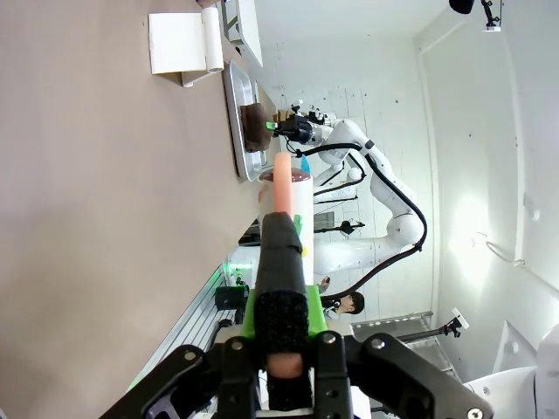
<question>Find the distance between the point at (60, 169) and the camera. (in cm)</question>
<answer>21.9 cm</answer>
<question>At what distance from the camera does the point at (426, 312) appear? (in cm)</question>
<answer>432.2 cm</answer>
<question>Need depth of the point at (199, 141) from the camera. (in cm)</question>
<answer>58.2 cm</answer>
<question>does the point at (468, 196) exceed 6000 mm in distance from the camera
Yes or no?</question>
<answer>no</answer>
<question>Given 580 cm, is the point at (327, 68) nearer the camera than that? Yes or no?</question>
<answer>yes</answer>
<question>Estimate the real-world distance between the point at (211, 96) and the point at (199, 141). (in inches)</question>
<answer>6.7 in</answer>
